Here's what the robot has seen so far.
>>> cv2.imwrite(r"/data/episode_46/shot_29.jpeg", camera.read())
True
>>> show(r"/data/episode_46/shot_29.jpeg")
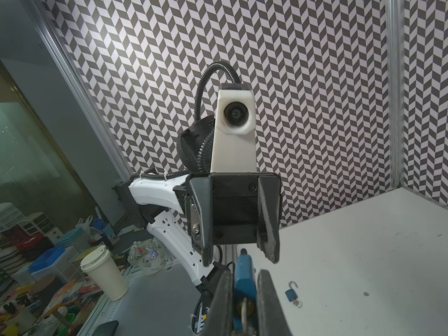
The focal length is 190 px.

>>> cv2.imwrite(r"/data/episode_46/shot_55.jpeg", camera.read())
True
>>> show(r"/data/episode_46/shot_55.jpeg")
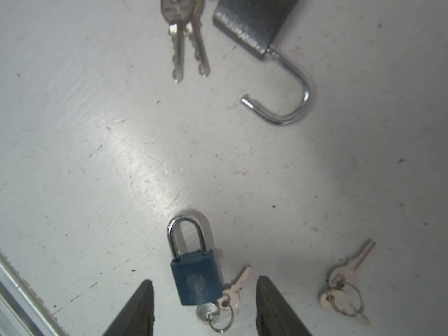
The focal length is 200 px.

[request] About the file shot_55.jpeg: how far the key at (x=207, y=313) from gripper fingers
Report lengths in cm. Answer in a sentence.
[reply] The gap from the gripper tips to the key at (x=207, y=313) is around 3.6cm.
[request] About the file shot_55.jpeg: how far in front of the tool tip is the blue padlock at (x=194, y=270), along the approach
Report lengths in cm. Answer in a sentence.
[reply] The fingertips would draw even with the blue padlock at (x=194, y=270) after a forward move of 1.2cm.
